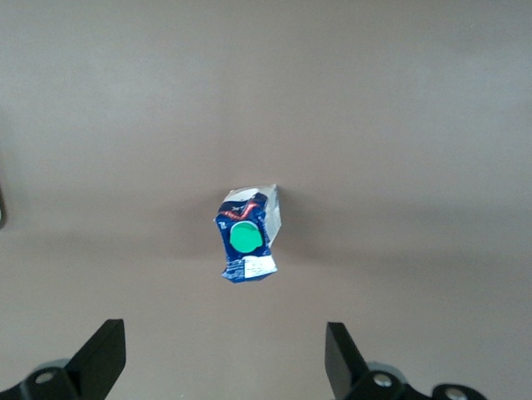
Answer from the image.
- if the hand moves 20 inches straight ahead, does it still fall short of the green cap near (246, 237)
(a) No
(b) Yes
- (a) No
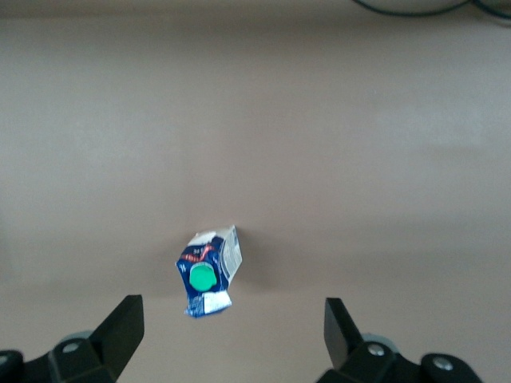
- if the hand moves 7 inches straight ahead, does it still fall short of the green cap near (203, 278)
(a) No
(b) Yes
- (b) Yes
